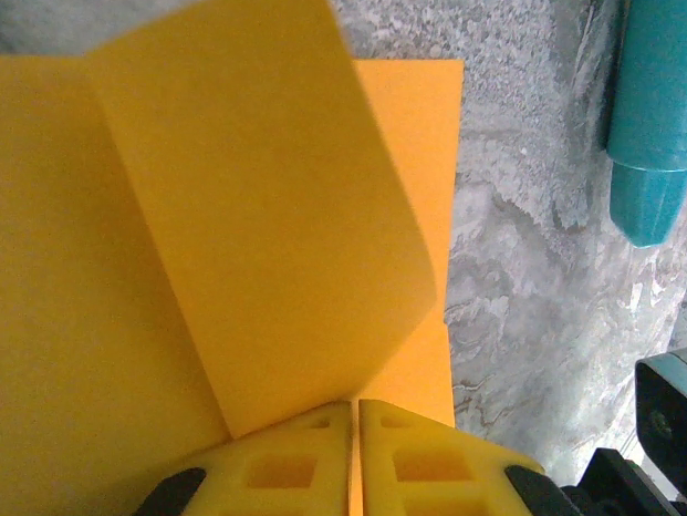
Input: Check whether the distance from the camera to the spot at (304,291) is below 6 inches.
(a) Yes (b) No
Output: a
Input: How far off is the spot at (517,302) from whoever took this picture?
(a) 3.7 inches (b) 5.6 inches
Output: b
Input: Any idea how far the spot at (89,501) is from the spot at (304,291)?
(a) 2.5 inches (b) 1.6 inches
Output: b
